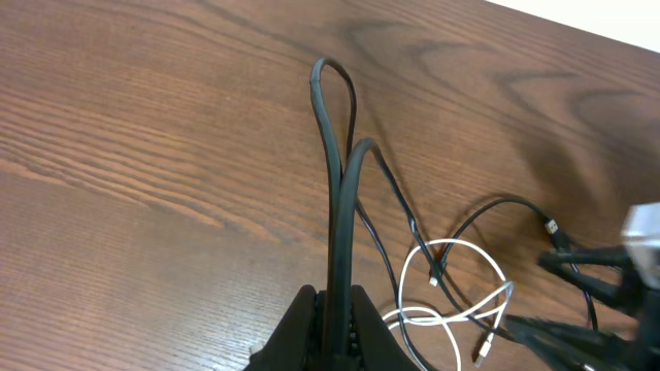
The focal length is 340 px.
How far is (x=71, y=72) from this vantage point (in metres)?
0.354

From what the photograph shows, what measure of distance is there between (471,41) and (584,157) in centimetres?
19.2

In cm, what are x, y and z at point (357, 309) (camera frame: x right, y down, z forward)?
(0.6, 2.9, 7.7)

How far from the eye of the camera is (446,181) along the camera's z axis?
373 mm

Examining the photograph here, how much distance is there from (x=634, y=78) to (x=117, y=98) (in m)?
0.616

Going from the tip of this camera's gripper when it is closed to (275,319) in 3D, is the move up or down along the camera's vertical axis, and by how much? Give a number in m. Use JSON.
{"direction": "down", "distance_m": 0.100}

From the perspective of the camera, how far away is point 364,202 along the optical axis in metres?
0.360

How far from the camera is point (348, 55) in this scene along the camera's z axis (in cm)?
38.7

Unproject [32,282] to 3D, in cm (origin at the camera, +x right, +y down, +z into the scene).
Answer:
(-28.6, 9.3, 31.6)

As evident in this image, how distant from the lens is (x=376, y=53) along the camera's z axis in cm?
39.1

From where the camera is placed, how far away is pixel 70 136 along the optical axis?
1.124 ft

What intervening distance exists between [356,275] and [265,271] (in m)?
0.093

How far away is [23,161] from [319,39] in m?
0.334

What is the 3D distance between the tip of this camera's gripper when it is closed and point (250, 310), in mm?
265

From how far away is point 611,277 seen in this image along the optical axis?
1.219 feet

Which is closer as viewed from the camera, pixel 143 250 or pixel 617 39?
pixel 143 250

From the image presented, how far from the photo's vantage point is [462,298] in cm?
35.3

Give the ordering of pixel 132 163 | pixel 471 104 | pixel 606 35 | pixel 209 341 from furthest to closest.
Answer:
pixel 606 35 → pixel 471 104 → pixel 132 163 → pixel 209 341

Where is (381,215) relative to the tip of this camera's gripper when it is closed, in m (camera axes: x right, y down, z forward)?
(0.053, -0.002, 0.264)

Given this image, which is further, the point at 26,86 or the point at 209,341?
the point at 26,86

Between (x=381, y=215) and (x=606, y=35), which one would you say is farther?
(x=606, y=35)

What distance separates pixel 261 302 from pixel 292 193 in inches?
4.49

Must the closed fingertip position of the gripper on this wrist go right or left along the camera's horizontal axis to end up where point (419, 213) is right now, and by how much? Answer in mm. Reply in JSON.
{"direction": "right", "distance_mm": 95}

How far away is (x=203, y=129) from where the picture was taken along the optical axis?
1.171ft

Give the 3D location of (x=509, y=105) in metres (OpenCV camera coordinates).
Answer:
(0.211, -0.095, 0.396)

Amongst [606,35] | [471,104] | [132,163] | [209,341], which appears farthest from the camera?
[606,35]

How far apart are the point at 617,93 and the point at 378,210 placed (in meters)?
0.341
